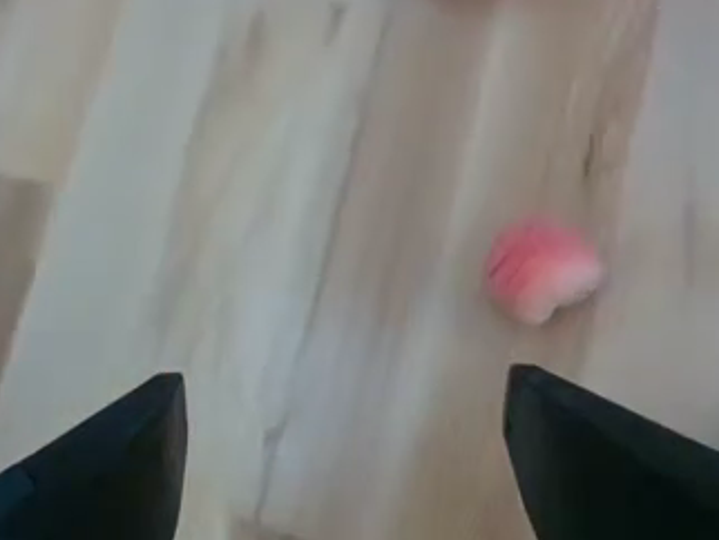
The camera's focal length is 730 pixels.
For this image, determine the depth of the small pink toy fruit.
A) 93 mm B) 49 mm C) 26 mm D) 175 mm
D)
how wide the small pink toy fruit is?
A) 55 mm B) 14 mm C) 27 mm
C)
